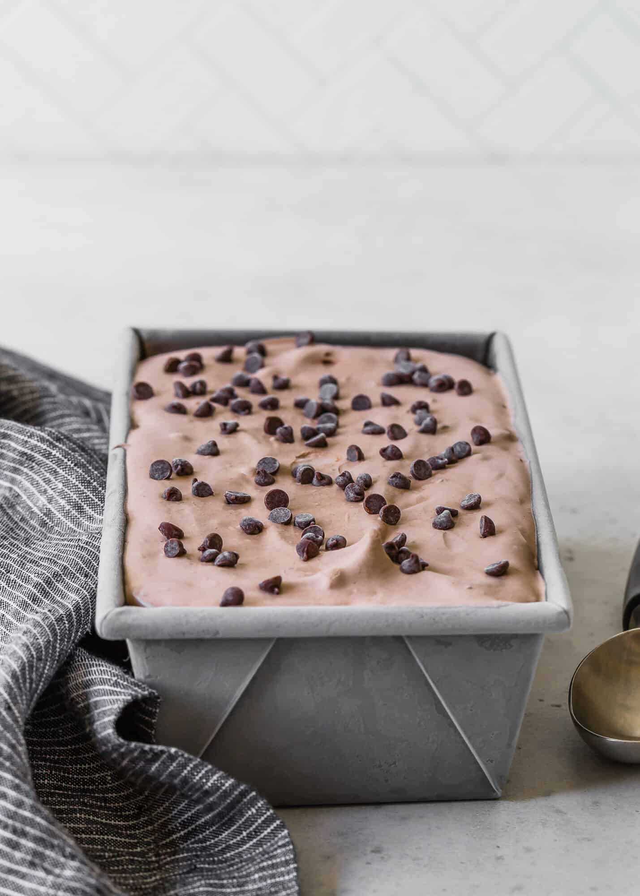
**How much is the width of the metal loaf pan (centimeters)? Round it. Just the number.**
13

